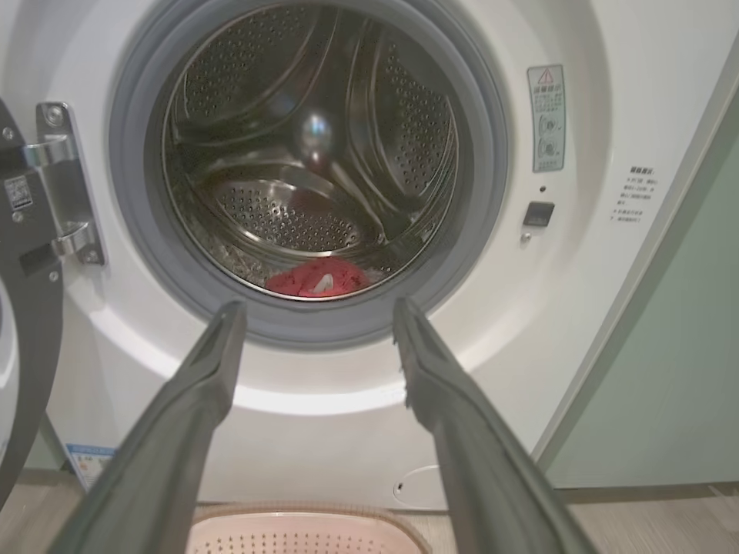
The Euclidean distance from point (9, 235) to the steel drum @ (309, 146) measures 0.499 m.
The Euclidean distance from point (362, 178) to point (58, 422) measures 0.580 m.
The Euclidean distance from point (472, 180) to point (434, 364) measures 0.274 m.
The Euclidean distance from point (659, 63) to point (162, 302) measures 0.460 m.
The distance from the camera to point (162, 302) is 0.363 m.
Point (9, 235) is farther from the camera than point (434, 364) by 0.143 m.
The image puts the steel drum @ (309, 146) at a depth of 0.665 m.
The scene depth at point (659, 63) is 0.279 m.
